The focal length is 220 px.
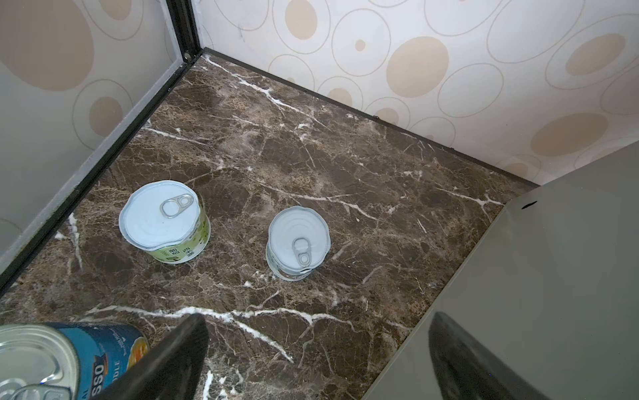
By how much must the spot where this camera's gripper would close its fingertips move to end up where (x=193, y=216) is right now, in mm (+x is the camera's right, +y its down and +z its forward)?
(-134, -34, 151)

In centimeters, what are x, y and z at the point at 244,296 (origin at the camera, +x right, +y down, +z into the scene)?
(-9.0, 11.2, 27.9)

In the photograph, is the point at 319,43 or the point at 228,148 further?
the point at 319,43

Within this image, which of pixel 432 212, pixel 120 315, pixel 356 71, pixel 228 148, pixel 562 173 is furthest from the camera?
pixel 562 173

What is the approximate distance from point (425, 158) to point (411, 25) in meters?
0.220

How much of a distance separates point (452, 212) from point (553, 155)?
0.295 metres

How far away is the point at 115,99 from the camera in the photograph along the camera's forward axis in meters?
0.357

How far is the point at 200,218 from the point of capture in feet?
0.817

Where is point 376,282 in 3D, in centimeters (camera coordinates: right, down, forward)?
(8.7, 11.2, 32.7)

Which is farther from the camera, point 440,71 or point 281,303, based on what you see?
point 440,71

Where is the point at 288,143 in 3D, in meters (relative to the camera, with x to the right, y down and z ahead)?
(-0.050, -0.092, 0.393)

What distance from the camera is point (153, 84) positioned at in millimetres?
423

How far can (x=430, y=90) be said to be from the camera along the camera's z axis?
1.436ft

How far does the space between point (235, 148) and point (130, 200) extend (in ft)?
0.536

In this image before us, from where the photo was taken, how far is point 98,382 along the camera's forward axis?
15.5 cm

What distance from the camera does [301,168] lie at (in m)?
0.378

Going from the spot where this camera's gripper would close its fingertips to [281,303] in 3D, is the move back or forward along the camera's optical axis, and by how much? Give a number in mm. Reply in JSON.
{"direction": "forward", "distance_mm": 193}

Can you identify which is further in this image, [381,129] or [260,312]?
[381,129]

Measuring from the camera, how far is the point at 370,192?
1.284ft

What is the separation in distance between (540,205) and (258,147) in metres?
0.457

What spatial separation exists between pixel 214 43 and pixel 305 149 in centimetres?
29.4

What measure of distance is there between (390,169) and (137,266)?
1.343ft

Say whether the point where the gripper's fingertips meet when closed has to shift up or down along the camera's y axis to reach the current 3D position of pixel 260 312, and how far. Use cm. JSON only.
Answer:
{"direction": "down", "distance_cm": 7.9}

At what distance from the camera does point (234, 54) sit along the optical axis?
0.468m

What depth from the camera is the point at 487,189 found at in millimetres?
467

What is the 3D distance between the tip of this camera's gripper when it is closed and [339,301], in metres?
0.227

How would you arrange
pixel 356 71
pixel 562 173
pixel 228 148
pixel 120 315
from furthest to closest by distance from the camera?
pixel 562 173
pixel 356 71
pixel 228 148
pixel 120 315
